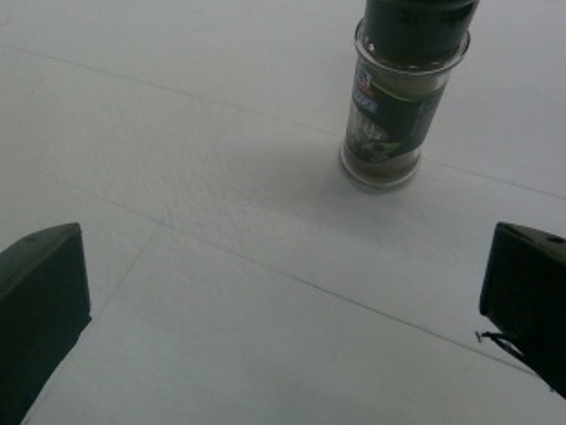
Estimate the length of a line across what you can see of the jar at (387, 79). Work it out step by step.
True size ≈ 3.6 cm
Edge pixels: (356, 72), (443, 94)
Size in the image = √((443 − 356)² + (94 − 72)²) = 90 px
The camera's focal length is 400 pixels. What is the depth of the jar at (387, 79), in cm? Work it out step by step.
Distance = focal length × true size ÷ size in the image = 400 × 3.6 ÷ 90 = 16.0 cm
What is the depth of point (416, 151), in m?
0.19
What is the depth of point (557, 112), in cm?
22.5
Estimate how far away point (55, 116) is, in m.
0.27
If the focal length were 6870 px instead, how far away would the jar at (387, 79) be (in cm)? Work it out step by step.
Distance = focal length × true size ÷ size in the image = 6870 × 3.6 ÷ 90 = 274.8 cm
